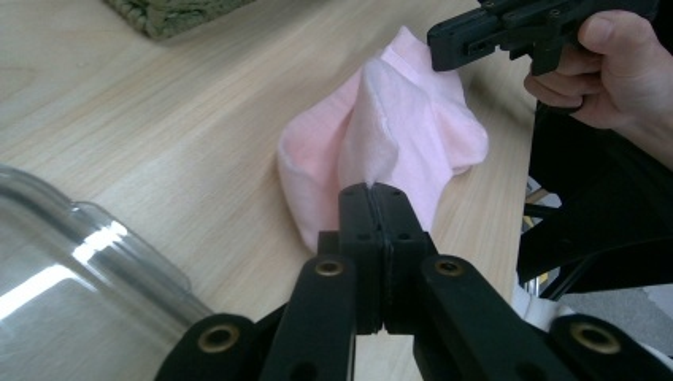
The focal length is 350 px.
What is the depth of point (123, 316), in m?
0.101
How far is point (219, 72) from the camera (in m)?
0.162
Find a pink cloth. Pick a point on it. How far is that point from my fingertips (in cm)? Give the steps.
Where the fingertips would meet: at (366, 213), depth: about 11.4 cm
Pink cloth: at (419, 143), depth: about 18.1 cm
Ahead = object depth - fingertip depth = 18.1 - 11.4 = 6.7 cm
Right of the fingertips: about 3.4 cm
Down from the fingertips: about -3.2 cm
Straight-line distance = sqrt(ahead^2 + right^2 + down^2) = sqrt(6.7^2 + 3.4^2 + (-3.2)^2) = 8.2 cm
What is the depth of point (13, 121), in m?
0.110
